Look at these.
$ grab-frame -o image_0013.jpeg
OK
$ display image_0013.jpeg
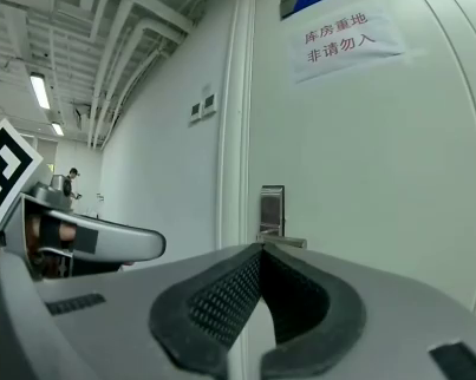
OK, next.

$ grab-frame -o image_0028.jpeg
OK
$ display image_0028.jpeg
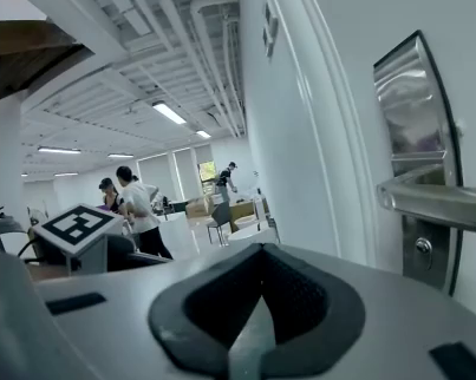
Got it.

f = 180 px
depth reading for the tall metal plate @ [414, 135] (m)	0.105
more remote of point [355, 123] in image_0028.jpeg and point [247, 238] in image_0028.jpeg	point [247, 238] in image_0028.jpeg
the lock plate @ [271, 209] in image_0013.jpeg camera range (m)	0.471
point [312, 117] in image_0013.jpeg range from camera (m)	0.391
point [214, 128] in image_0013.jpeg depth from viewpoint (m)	0.683
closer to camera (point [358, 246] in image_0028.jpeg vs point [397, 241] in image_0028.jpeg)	point [397, 241] in image_0028.jpeg
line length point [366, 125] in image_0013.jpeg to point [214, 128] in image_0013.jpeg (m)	0.545
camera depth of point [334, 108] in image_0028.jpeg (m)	0.228
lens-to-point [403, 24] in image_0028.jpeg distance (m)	0.070
